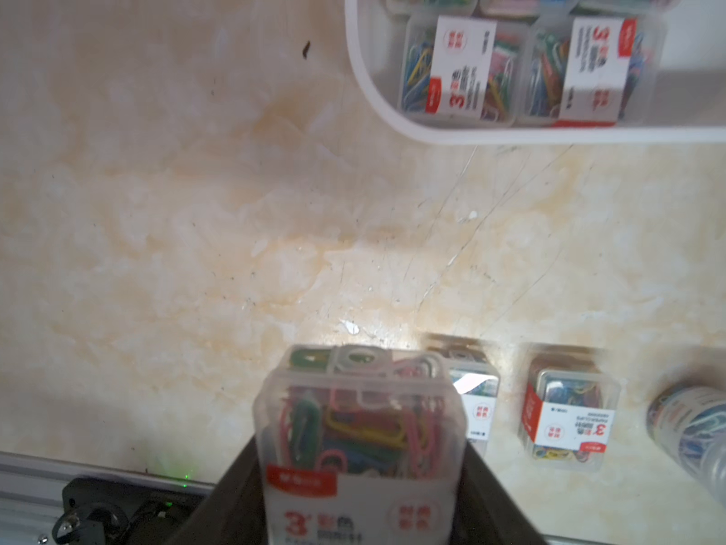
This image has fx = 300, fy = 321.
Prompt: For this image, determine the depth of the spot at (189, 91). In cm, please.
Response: 20.8

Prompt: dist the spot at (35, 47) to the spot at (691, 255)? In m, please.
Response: 0.476

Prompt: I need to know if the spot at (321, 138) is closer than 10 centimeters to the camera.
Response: Nope.

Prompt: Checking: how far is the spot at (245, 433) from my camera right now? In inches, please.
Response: 10.3

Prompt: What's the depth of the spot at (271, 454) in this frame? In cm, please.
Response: 7.6

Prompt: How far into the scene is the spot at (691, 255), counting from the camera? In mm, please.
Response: 217

